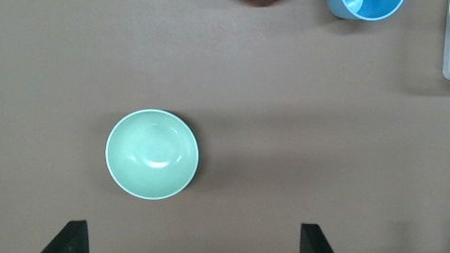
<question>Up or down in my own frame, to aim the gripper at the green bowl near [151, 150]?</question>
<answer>down</answer>
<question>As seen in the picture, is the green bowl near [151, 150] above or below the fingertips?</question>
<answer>above</answer>
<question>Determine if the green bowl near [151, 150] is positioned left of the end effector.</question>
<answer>yes</answer>
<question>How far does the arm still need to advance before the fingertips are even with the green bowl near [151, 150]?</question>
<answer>39.7 cm</answer>
